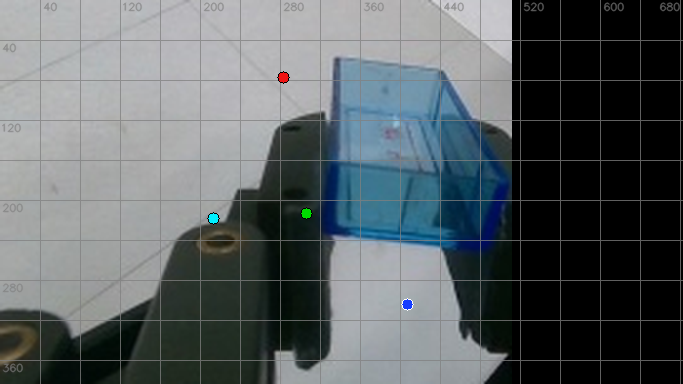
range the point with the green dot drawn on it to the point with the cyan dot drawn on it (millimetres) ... 118
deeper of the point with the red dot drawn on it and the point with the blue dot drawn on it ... point with the red dot drawn on it
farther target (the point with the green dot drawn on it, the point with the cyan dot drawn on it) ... point with the cyan dot drawn on it
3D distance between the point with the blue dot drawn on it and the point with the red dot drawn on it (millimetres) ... 110
